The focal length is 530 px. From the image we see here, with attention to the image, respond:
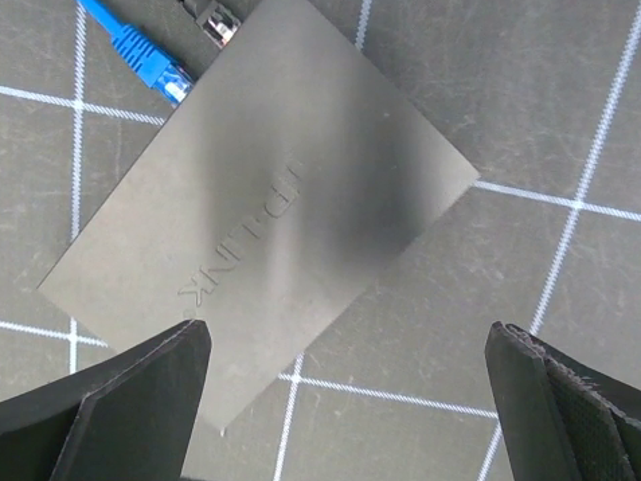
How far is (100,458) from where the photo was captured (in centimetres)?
8.8

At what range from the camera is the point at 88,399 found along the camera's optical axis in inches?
3.44

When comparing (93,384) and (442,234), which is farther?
(442,234)

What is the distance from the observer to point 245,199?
8.03 inches

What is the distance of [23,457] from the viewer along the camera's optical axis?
0.069 m

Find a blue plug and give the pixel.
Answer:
[163,74]

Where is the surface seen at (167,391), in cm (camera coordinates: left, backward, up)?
(3.4, -11.8, -3.4)

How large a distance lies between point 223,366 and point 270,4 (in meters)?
0.141

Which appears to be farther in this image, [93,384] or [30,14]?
[30,14]

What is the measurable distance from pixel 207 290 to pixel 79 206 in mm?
72

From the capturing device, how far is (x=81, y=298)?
0.222 m

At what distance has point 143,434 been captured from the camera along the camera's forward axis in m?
0.105

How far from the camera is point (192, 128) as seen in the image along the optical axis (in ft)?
0.652

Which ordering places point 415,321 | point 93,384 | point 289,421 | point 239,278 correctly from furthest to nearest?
1. point 289,421
2. point 415,321
3. point 239,278
4. point 93,384

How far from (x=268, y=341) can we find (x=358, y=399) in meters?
0.063

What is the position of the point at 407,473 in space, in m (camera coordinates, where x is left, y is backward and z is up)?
(-0.045, -0.262, -0.120)

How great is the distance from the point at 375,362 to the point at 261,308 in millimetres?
66

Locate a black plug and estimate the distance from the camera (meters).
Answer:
[208, 20], 0.198 meters

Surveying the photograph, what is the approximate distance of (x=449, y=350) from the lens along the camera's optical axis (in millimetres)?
241
